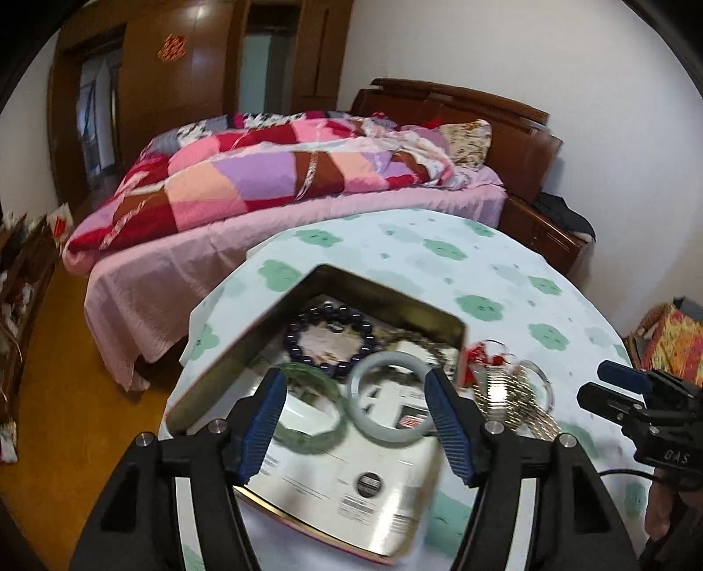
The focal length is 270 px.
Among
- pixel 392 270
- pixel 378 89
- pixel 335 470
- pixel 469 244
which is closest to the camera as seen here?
pixel 335 470

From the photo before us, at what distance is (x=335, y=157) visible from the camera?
87.9cm

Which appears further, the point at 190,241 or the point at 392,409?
the point at 190,241

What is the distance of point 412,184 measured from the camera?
1048 mm

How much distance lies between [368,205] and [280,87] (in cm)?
291.3

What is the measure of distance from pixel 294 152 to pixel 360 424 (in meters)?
0.882

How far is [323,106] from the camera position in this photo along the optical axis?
2716 mm

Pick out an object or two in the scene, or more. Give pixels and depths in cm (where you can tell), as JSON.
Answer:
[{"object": "pale jade bangle", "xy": [387, 400]}, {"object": "tin box", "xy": [395, 307], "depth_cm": 24.9}, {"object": "tabletop", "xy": [505, 272], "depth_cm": 37.1}, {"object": "dark bead bracelet", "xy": [330, 338]}, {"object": "green bangle", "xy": [307, 408]}]

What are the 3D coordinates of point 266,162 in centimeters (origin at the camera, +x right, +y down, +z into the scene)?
(-27.0, -43.1, 72.2)

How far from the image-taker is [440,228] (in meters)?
0.434

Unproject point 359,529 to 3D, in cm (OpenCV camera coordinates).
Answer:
(0.3, 14.0, 12.3)

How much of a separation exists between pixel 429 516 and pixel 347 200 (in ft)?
2.884

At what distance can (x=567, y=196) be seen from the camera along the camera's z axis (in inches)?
48.16

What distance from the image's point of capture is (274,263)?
30.3 cm

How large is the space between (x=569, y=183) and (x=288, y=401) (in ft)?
6.236

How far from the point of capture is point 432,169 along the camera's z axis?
3.574ft

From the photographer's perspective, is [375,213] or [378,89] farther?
[378,89]

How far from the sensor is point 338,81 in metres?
2.563
